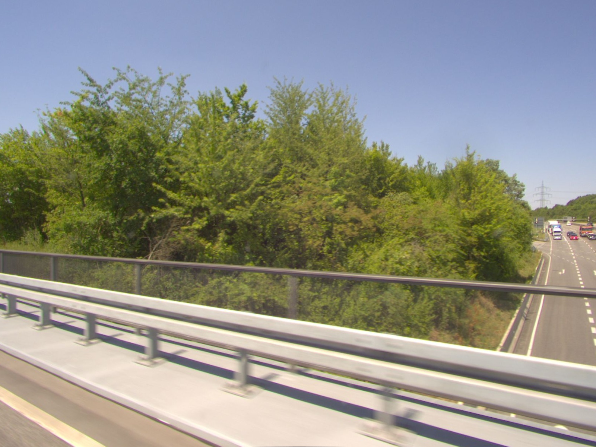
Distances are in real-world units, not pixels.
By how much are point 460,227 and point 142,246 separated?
2181cm

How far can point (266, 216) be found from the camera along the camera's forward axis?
720 inches

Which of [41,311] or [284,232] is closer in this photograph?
[41,311]

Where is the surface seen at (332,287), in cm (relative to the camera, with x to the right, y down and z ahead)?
(172, 314, 1846)

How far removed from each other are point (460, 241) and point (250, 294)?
1570cm

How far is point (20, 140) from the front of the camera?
23.4 metres

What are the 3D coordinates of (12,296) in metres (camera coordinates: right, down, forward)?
(-4.86, 1.19, 6.21)

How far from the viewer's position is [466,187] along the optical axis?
2874 centimetres

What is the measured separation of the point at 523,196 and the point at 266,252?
6288cm

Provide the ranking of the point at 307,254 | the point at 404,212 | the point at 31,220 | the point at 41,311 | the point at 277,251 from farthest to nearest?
the point at 31,220
the point at 404,212
the point at 277,251
the point at 307,254
the point at 41,311

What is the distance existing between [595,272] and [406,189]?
39186 millimetres

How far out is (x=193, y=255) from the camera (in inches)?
714

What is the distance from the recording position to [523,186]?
65.9 meters

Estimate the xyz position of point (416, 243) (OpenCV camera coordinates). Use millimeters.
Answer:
(7700, 1260, 23723)

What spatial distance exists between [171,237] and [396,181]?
19524 mm

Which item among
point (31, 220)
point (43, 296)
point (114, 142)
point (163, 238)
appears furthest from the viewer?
point (31, 220)

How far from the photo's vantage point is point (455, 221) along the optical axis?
25084 mm

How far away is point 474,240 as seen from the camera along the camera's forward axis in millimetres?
24529

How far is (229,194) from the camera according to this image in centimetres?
1594

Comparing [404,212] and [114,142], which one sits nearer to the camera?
[114,142]

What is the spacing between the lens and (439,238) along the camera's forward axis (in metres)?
21.5

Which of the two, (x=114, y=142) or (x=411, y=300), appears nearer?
(x=114, y=142)

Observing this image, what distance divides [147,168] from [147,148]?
90 cm
